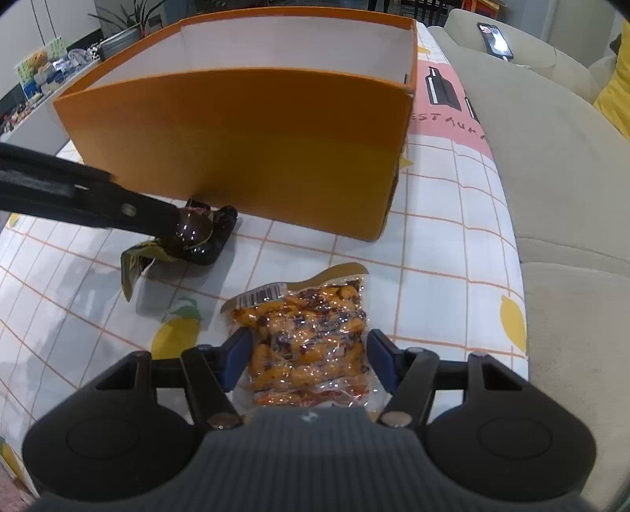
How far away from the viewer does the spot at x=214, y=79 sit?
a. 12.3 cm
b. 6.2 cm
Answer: a. 12.3 cm
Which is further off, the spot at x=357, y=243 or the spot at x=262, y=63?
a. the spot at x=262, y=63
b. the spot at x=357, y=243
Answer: a. the spot at x=262, y=63
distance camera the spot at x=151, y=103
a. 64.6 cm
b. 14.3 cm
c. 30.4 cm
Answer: b. 14.3 cm
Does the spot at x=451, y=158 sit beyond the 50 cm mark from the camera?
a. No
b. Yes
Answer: a. No
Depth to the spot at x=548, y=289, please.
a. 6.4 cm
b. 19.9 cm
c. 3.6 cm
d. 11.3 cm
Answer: b. 19.9 cm
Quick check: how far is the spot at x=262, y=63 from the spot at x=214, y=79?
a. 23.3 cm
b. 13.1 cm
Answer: a. 23.3 cm
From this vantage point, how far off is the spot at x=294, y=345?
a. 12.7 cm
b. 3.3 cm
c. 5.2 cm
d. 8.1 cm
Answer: a. 12.7 cm
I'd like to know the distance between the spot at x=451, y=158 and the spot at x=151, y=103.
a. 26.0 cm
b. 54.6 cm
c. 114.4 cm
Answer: a. 26.0 cm
